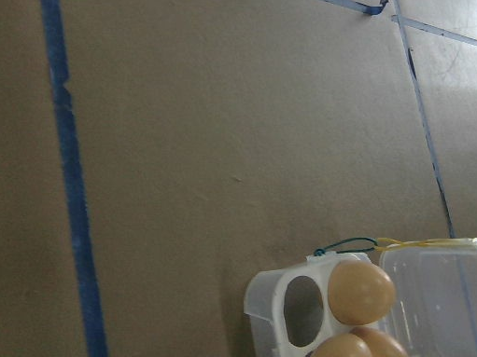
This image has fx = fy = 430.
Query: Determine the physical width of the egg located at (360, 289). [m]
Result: Approx. 0.045 m.
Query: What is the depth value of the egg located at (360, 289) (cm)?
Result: Approx. 28.6 cm.
